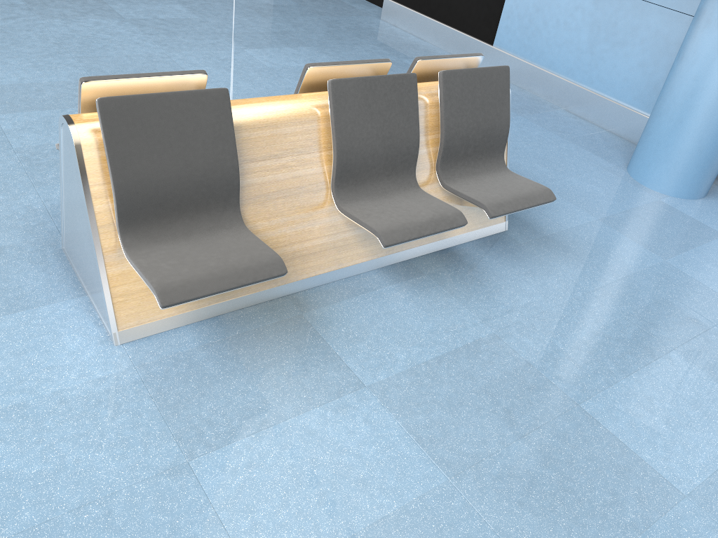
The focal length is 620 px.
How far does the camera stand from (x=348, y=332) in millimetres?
2707

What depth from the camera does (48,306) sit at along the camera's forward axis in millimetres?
2547

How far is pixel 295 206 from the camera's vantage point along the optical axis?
2769mm

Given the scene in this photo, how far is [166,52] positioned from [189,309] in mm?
3490

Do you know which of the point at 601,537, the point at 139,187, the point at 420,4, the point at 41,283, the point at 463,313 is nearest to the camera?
the point at 601,537

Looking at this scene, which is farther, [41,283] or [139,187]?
[41,283]

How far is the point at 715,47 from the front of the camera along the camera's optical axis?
3940mm

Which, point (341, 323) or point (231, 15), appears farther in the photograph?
point (231, 15)

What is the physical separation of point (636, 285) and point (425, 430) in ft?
5.70

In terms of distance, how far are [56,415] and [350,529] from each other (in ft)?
3.51

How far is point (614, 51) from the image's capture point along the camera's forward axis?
5.22 m

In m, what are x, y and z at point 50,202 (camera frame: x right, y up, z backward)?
(-1.57, 0.34, -3.17)

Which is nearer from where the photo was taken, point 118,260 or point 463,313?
point 118,260

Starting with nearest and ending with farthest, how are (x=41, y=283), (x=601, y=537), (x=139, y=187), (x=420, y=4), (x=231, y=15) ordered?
(x=601, y=537)
(x=139, y=187)
(x=41, y=283)
(x=231, y=15)
(x=420, y=4)

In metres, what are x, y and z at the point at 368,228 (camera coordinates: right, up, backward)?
(0.04, 0.18, -2.68)

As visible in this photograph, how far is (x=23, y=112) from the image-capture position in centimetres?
395

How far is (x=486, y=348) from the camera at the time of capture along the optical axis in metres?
2.76

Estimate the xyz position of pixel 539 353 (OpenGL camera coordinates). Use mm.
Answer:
(811, -379, -2792)

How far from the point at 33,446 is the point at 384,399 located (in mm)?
1223

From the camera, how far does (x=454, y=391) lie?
2.51m

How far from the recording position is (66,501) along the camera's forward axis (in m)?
1.87

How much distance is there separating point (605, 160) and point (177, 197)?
11.9ft

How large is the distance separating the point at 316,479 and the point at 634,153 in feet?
12.2
